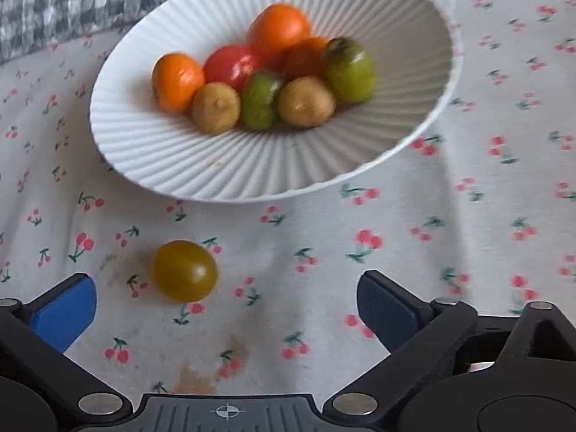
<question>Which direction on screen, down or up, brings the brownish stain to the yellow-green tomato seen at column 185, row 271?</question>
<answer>up</answer>
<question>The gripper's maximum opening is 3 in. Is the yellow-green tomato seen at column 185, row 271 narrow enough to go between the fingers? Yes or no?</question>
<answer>yes</answer>
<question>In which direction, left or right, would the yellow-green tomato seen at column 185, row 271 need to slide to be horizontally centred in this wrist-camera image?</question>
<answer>right</answer>
